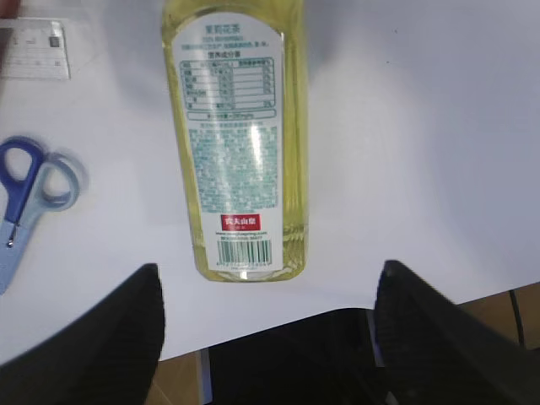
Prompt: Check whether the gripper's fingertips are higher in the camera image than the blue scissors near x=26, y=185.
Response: no

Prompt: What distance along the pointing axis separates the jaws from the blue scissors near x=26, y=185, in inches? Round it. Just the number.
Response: 5

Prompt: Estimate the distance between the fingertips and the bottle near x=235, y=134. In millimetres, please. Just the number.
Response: 73

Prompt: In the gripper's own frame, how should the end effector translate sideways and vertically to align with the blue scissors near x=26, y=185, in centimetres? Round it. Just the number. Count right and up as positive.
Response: (-15, -3)

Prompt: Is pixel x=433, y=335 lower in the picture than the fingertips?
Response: yes

